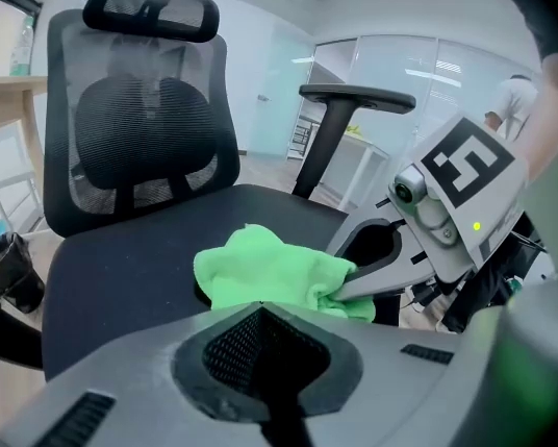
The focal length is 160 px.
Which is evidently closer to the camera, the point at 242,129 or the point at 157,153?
the point at 157,153

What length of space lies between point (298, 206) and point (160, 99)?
38.7cm

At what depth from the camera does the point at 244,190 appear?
0.374m

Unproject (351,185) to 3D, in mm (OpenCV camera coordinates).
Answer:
(893, -458, 1845)

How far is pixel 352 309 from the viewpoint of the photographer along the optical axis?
135 millimetres

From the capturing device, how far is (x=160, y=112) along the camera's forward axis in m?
0.236

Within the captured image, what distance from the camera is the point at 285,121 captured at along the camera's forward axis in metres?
2.794

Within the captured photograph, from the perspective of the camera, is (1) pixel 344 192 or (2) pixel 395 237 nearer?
(2) pixel 395 237

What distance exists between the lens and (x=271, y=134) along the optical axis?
9.270ft

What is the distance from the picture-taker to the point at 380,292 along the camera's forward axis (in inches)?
4.12

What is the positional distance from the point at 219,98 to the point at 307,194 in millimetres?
355

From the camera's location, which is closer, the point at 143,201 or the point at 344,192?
the point at 143,201

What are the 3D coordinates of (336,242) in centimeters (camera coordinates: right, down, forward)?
(5.9, 1.9, 15.7)

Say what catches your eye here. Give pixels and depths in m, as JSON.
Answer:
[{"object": "seat", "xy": [128, 275], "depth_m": 0.123}]

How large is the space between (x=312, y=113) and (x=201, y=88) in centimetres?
352.7

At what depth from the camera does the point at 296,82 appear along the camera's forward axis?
2401 millimetres

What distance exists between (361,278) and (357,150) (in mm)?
2351

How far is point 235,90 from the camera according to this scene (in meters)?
2.019
